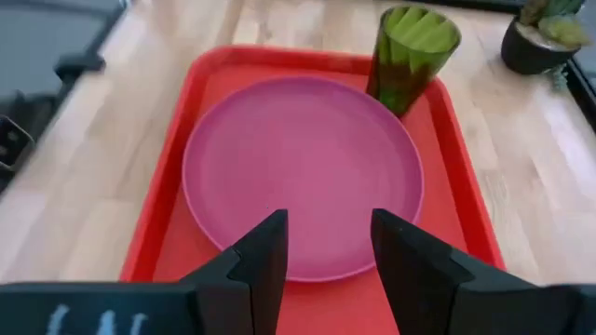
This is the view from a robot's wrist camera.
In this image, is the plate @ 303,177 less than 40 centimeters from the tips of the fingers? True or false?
true
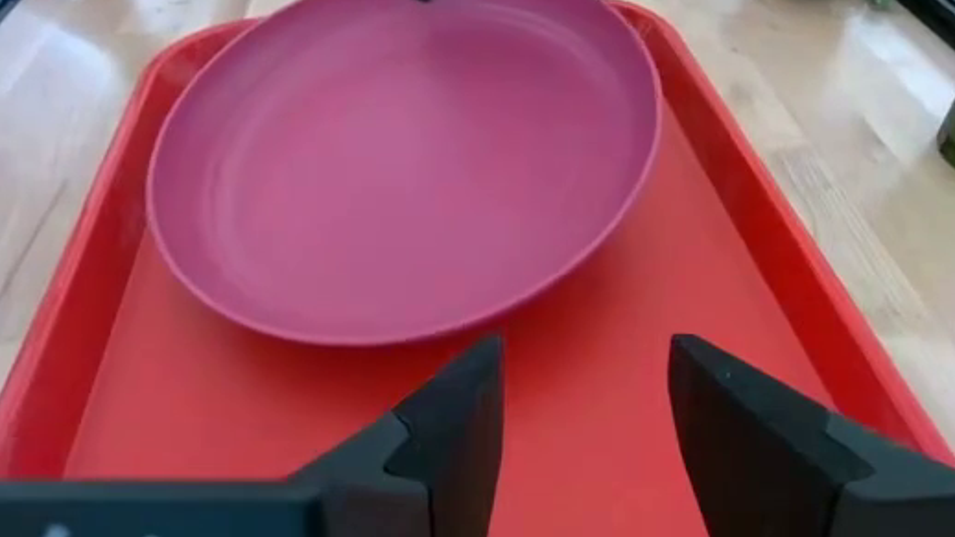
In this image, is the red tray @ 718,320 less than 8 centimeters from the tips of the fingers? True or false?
false
